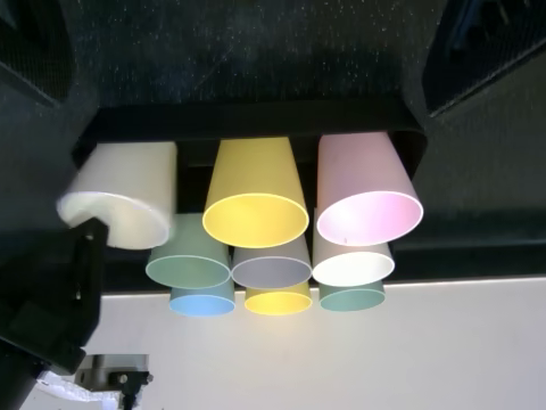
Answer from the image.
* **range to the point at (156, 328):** 49.5 cm
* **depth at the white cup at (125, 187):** 24.1 cm
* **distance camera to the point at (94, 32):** 23.5 cm
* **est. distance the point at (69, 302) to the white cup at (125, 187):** 7.8 cm
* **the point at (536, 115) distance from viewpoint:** 31.6 cm
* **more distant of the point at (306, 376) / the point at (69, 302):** the point at (306, 376)
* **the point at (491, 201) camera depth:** 42.9 cm
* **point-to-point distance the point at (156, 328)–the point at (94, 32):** 38.3 cm
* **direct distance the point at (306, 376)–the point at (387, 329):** 12.3 cm
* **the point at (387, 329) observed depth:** 48.7 cm
